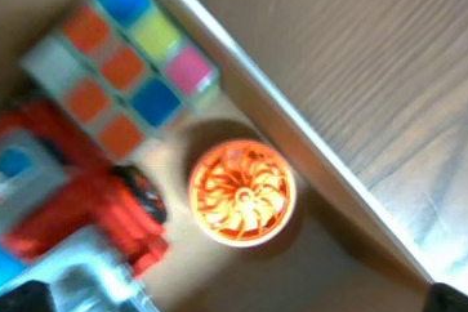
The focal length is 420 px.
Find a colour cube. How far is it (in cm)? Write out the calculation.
Pixel: (117, 65)
Endpoints: (70, 14), (172, 120)
Span in the image = √((172 - 70)² + (120 - 14)²) = 147 px
Actual span ≈ 5.9 cm
Depth = focal length · actual span / span in the image = 420 · 5.9 / 147 = 16.9 cm
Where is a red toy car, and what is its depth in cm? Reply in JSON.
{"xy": [108, 199], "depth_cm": 16.8}
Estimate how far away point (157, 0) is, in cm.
16.6
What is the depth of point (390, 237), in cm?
13.9
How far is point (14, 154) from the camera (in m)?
0.154
